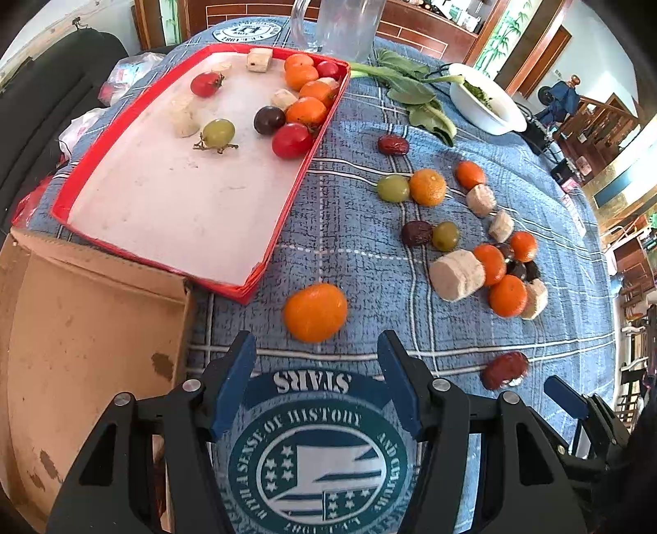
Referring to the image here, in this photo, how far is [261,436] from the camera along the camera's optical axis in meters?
0.127

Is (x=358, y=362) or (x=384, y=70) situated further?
(x=384, y=70)

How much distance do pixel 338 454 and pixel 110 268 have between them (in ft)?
0.588

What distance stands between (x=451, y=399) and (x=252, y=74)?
353 mm

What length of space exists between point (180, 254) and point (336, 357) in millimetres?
123

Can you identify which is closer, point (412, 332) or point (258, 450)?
point (258, 450)

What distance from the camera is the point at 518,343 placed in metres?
0.172

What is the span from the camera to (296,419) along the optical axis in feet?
0.436

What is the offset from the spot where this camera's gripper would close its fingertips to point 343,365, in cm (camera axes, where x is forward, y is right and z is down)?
(1.8, 1.7, 2.4)

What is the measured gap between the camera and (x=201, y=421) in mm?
60

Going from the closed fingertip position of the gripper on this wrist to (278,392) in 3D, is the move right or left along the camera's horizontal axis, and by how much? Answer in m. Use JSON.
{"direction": "left", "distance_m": 0.022}

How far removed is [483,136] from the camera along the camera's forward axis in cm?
27.3

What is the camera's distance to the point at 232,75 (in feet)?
0.758

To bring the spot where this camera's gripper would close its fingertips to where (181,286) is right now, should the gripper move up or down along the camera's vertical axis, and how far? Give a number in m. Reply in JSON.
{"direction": "up", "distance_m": 0.026}

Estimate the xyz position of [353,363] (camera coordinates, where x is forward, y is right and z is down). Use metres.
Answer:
(0.149, 0.024, 0.058)

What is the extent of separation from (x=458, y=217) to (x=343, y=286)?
0.136 metres

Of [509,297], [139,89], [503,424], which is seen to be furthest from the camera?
[139,89]

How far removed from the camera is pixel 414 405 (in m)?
0.067

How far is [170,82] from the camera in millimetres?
200

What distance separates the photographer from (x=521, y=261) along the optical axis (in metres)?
0.182

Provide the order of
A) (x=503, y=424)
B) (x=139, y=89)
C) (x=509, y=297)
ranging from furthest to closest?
(x=139, y=89) → (x=509, y=297) → (x=503, y=424)

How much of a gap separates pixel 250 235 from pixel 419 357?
143mm

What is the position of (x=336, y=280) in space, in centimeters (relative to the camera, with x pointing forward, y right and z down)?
(16.5, 1.3, 0.7)

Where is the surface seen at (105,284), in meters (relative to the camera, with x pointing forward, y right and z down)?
(0.132, -0.148, 0.010)

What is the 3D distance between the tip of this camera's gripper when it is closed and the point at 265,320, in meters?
0.037

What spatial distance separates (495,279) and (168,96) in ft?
1.228

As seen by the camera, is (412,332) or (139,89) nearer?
(412,332)
